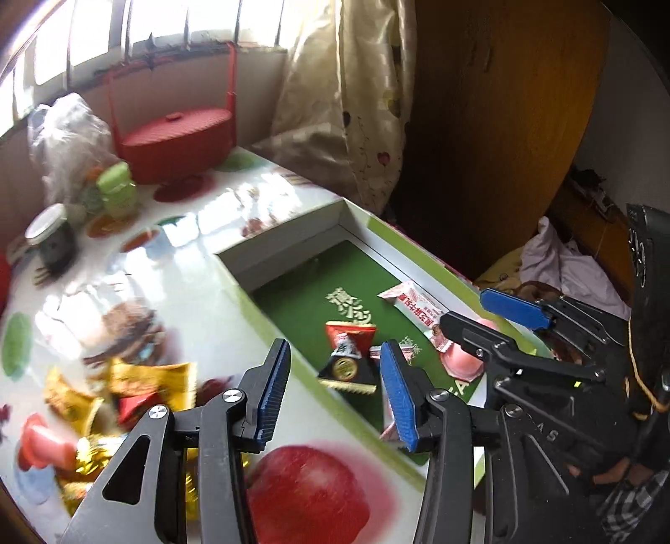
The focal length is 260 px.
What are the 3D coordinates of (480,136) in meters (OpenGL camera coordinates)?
(0.479, 0.467, -0.635)

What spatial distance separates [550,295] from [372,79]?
0.819 m

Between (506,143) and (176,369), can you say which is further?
(506,143)

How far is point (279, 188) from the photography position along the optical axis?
32.3cm

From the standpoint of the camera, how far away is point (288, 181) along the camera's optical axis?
0.338m

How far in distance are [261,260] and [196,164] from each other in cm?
24.4

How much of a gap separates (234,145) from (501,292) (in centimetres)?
48.7

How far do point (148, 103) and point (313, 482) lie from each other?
0.649m

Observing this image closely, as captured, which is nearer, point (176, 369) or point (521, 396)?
point (521, 396)

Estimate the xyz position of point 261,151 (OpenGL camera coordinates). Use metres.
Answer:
(-0.182, 0.333, -0.586)

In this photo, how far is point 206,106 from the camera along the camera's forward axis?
0.449 metres

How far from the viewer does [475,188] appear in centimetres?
75.0

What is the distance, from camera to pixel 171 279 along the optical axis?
0.205 meters

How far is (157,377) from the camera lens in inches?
5.09

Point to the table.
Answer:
(210,301)

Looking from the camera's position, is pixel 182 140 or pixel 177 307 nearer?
pixel 177 307

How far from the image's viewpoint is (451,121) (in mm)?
663

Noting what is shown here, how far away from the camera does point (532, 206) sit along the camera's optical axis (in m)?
0.644
